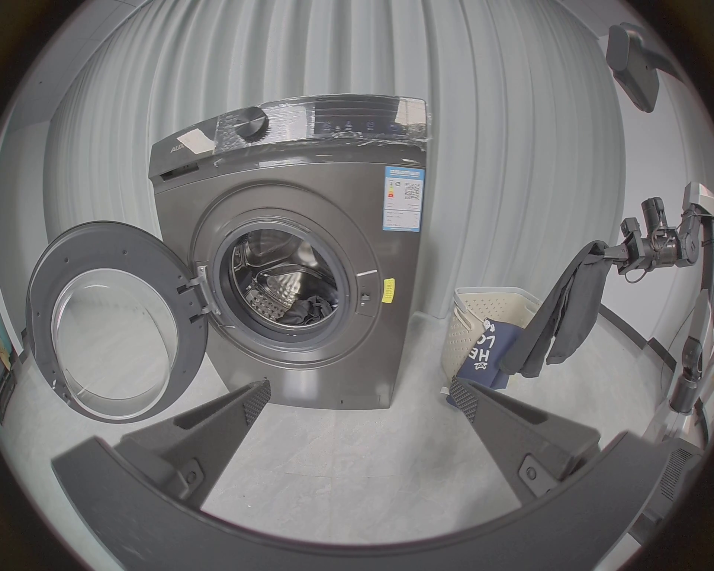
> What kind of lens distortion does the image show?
Wide-angle fisheye distortion
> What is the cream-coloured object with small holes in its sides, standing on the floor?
A laundry basket
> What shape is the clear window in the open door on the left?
The window is round.
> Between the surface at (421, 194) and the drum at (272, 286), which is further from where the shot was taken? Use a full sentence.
Of the drum at (272, 286) and the surface at (421, 194), the more distant from the viewpoint is the drum at (272, 286).
